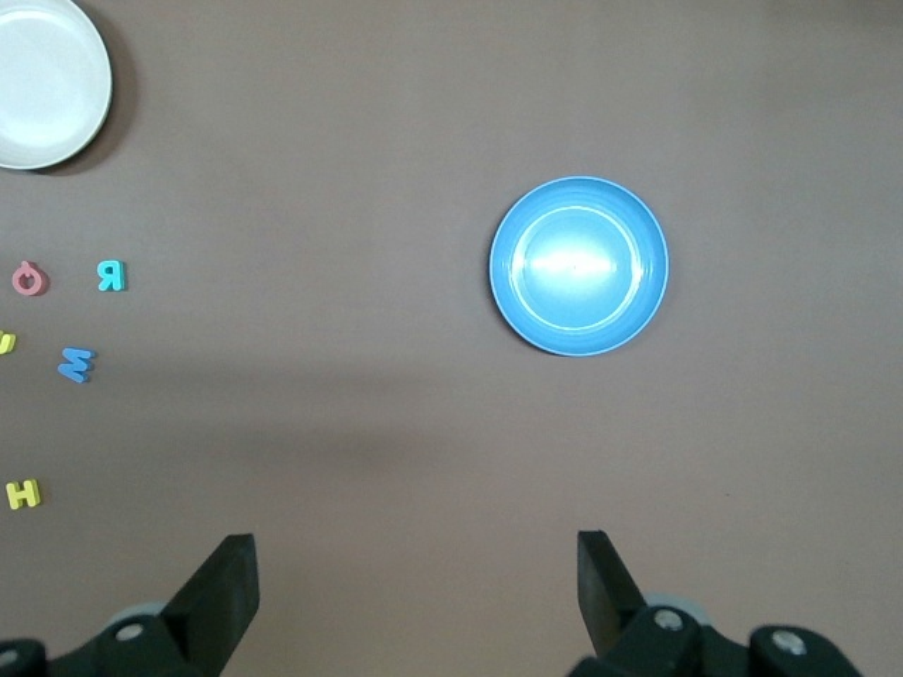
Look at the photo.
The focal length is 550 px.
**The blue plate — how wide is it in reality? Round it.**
8 inches

